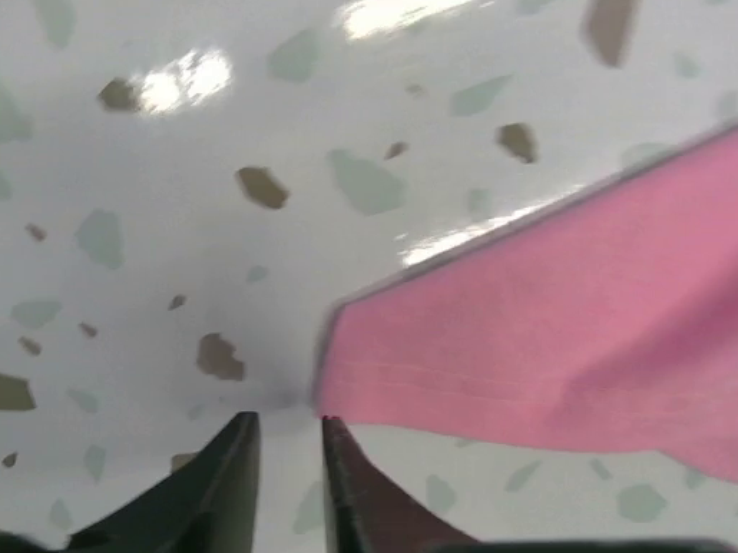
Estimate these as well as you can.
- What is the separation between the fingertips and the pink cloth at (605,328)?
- 9.6 cm
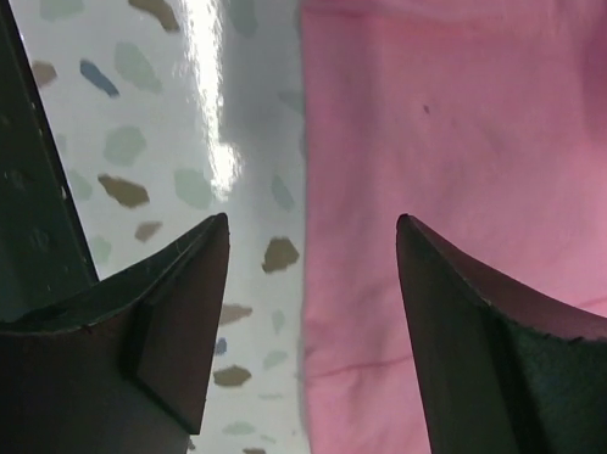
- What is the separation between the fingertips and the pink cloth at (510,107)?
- 9.1 cm
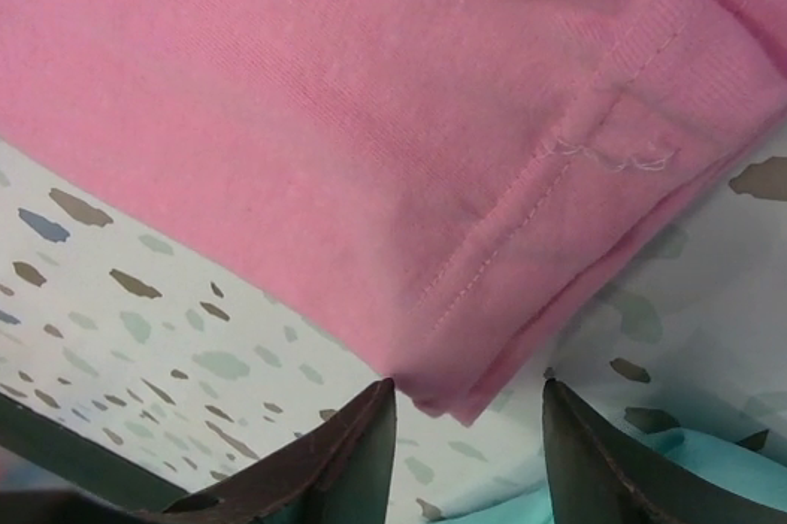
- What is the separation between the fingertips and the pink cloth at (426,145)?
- 6.5 cm
